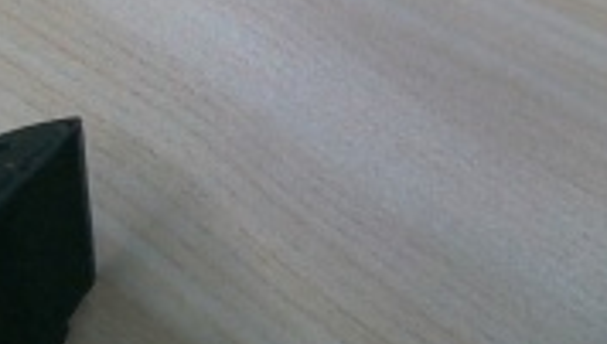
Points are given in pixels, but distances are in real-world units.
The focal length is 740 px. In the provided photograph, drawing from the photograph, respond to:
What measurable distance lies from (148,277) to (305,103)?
33 mm

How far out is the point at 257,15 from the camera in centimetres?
11.8

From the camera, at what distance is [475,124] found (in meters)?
0.109

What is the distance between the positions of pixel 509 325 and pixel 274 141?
0.042 metres

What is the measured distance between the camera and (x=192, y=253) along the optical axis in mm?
105

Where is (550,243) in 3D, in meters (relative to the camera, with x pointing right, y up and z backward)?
(0.034, -0.010, -0.102)

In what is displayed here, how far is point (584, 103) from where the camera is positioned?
109 mm

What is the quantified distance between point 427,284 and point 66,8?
0.234 ft

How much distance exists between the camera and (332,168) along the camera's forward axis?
10.8 cm

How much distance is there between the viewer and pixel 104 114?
113 mm

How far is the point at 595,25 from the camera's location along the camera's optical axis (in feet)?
0.373

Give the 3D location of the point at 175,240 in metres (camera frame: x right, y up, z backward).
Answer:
(-0.017, -0.009, -0.106)

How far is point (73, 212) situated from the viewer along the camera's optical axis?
0.080m

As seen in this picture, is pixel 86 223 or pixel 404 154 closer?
pixel 86 223

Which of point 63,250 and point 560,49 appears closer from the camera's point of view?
point 63,250

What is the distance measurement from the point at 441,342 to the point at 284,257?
0.024 metres

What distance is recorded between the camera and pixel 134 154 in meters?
0.111

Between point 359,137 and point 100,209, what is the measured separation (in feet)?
0.125

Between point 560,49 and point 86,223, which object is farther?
point 560,49

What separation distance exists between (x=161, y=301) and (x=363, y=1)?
0.055 metres

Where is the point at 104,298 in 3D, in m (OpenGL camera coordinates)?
(-0.027, -0.017, -0.104)
